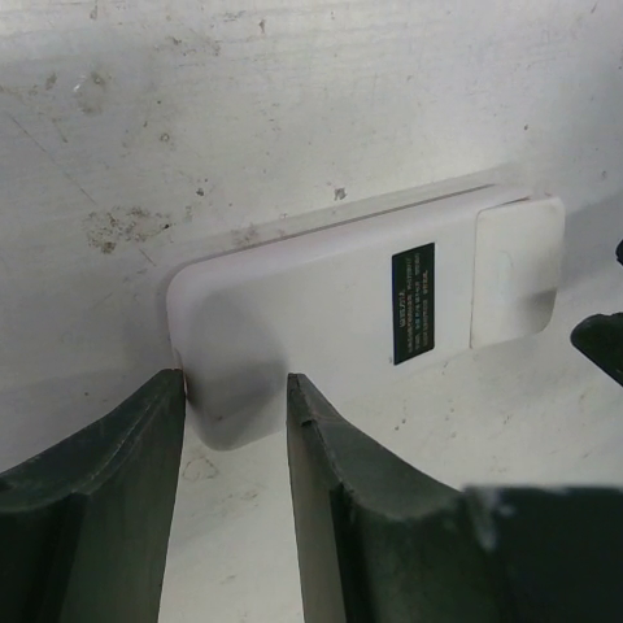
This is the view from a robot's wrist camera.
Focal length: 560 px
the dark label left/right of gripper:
right
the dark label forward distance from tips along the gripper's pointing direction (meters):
0.038
